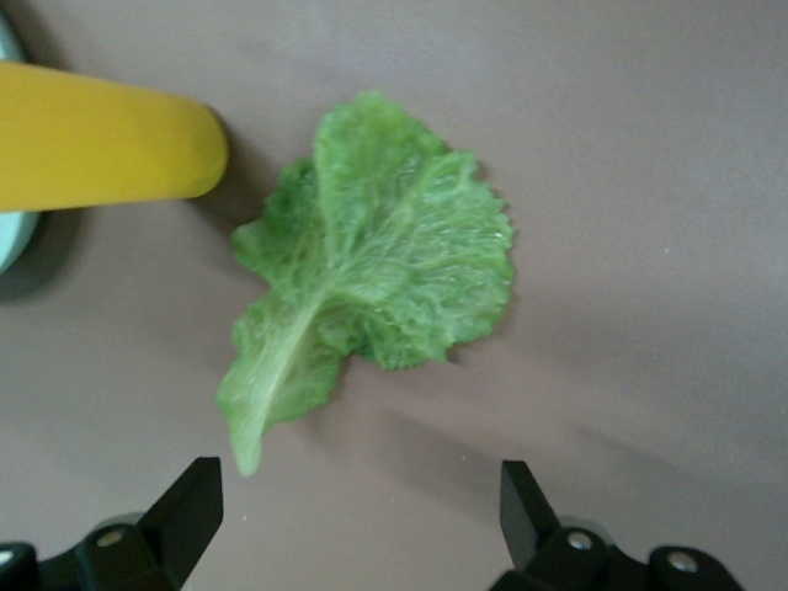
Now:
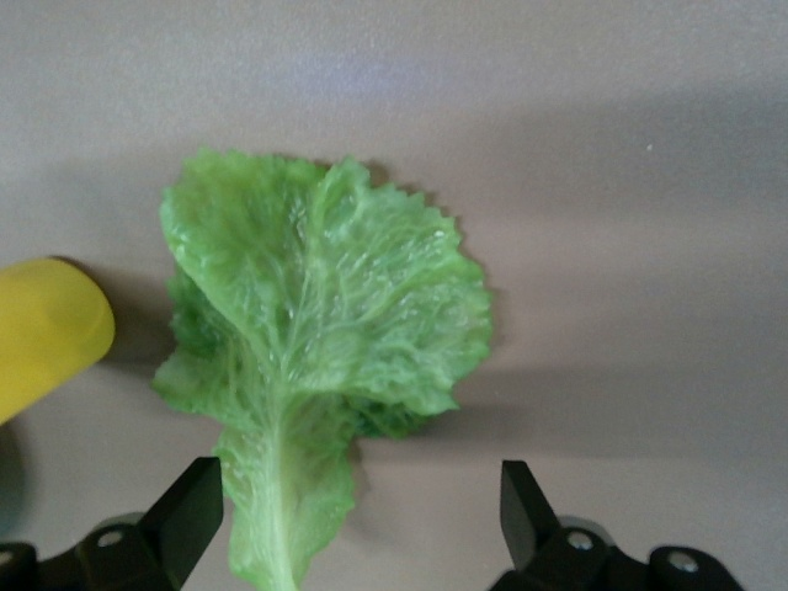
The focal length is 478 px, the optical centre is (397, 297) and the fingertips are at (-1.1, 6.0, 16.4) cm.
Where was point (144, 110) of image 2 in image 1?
[340, 40]
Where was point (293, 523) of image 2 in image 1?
[281, 388]
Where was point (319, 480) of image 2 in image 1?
[313, 368]
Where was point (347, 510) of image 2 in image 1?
[319, 402]
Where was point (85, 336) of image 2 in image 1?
[203, 174]
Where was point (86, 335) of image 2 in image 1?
[204, 173]
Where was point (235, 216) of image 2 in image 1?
[368, 147]
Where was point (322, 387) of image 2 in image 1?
[363, 297]
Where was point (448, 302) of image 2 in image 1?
[478, 285]
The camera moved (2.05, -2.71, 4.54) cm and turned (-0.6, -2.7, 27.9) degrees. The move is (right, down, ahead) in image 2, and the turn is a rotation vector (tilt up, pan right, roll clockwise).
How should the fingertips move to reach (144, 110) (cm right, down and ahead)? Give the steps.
Same point in image 1: (340, 40)
Lens distortion: small
With the camera's turn undone = (340, 40) rotated by (0.6, 2.7, -27.9) degrees = (248, 87)
Disparity in x = 248 - 144 = 104 px
Pixels from centre = 248 - 397 = -149 px
Depth = (focal length × move right - pixels from centre × move ahead) / disparity = (478 × 2.05 - (-149) × 4.54) / 104 = (979.9 - (-676.46)) / 104 = 1656.36 / 104 = 15.9 cm
Right of the camera ≈ -8.5 cm
Down from the camera ≈ -6.4 cm
Offset = (right, down, depth) - fingertips = (-8.5, -6.4, 15.9) - (-1.1, 6.0, 16.4) = (-7.4, -12.4, -0.5) cm
Would closing now pinch that exact spot? no
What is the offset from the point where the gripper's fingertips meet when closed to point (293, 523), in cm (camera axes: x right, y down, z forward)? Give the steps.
Same point in image 1: (281, 388)
Lens distortion: small
With the camera's turn undone = (281, 388) rotated by (0.6, 2.7, -27.9) degrees = (358, 420)
Disparity in y = 420 - 523 = -103 px
Pixels from centre = 420 - 297 = 123 px
Depth = (focal length × move down - pixels from centre × move ahead) / disparity = (478 × (-2.71) - 123 × 4.54) / (-103) = (-1295.38 - 558.42) / (-103) = -1853.8 / (-103) = 18.0 cm
Right of the camera = (x - centre x) × depth / focal length = (293 - 397) × 18.0 / 478 = -3.9 cm
Down from the camera = (y - centre y) × depth / focal length = (523 - 297) × 18.0 / 478 = 8.5 cm
Offset = (right, down, depth) - fingertips = (-3.9, 8.5, 18.0) - (-1.1, 6.0, 16.4) = (-2.8, 2.5, 1.6) cm
Would closing now pinch that exact spot? no
